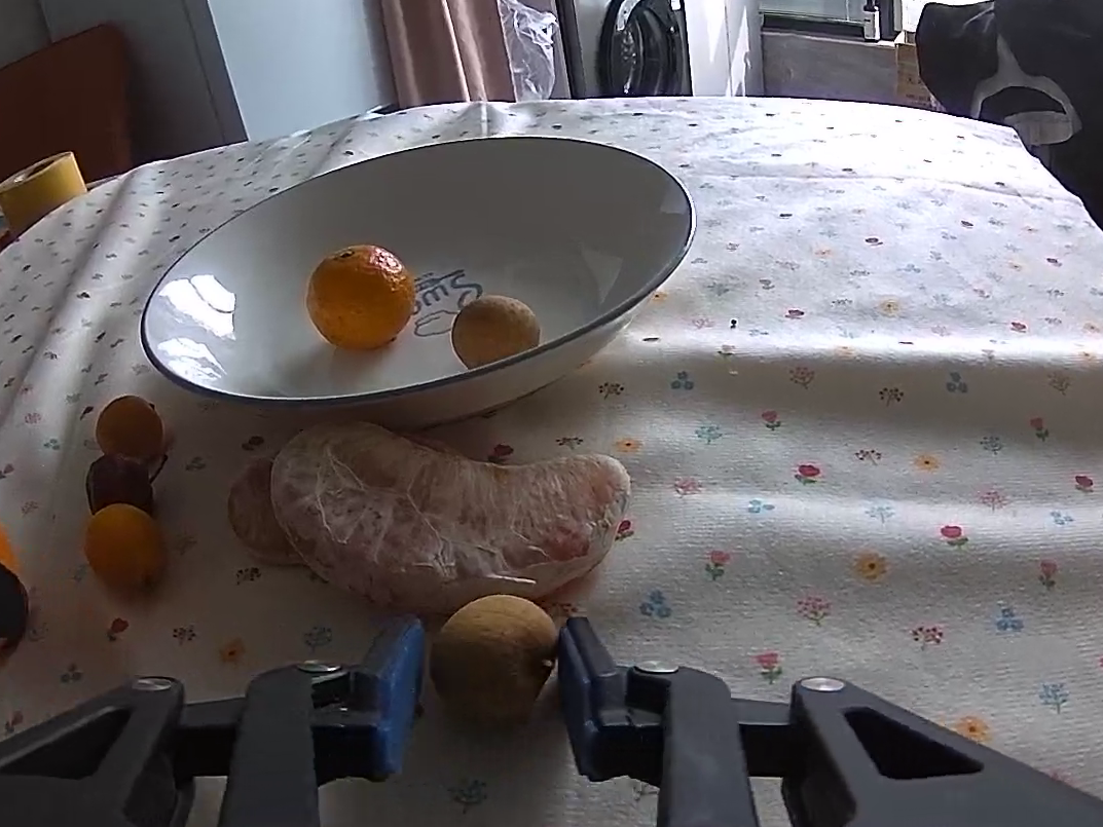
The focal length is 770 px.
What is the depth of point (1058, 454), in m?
0.182
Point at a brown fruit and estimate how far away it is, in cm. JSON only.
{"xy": [127, 427], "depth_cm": 24.4}
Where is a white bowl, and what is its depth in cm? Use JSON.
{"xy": [579, 228], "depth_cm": 29.8}
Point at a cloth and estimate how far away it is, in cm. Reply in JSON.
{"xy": [927, 451], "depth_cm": 19.5}
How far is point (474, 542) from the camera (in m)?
0.176
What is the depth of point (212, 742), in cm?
8.5
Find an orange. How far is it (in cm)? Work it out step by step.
Location: (362, 293)
Edges: (360, 245), (360, 349)
Apparent span = 349 - 245 = 104 px
Real span ~ 3.7 cm
Depth = focal length * real span / apparent span = 770 * 3.7 / 104 = 27.4 cm
